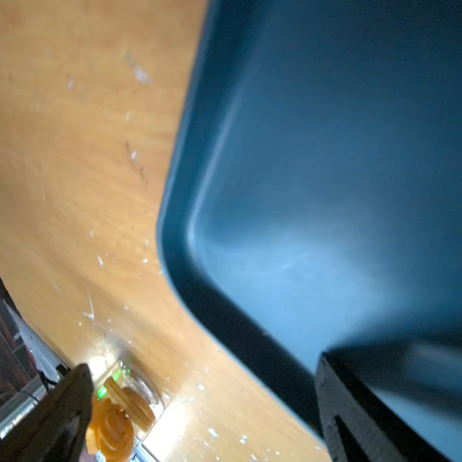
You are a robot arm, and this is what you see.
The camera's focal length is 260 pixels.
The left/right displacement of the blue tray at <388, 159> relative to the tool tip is 4.1 centimeters right.
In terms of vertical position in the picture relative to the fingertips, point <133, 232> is further up.
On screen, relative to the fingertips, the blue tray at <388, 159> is higher.
